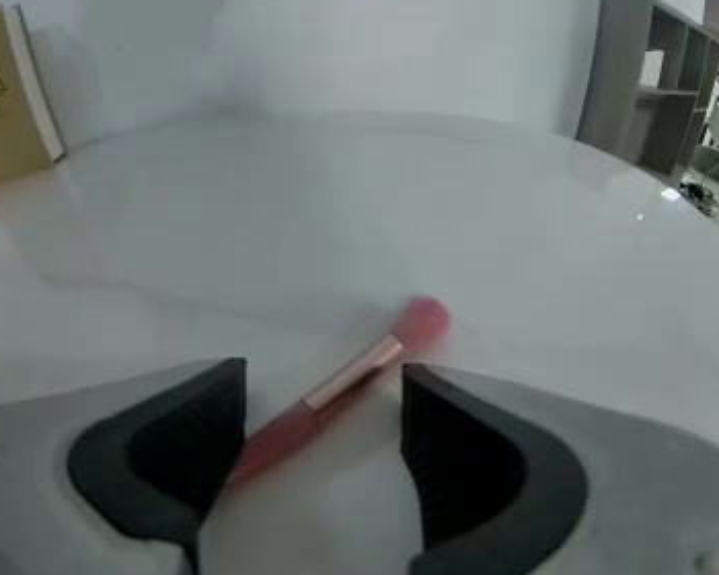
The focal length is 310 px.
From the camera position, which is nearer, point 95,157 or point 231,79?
point 95,157

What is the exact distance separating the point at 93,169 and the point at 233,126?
0.610 feet

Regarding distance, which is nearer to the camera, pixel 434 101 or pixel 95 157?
pixel 95 157

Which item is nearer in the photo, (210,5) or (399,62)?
(210,5)

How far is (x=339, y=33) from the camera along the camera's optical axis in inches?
14.26

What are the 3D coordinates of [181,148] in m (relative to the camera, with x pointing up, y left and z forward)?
(0.156, 0.210, 0.303)

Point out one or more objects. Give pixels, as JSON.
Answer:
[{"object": "pink brush", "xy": [364, 362]}]

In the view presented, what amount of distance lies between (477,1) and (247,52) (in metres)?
0.423

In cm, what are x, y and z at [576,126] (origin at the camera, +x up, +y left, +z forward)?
(41.6, -62.6, 70.4)

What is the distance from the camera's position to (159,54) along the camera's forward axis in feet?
0.946

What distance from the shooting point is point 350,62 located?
40.0 centimetres

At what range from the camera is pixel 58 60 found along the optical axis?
229 mm

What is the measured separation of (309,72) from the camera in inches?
15.32

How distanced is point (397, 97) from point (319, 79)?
0.486 feet

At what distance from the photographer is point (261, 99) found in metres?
0.391

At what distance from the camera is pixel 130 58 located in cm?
27.5

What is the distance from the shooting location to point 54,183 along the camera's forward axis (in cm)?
25.3

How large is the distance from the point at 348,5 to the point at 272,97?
0.610 ft
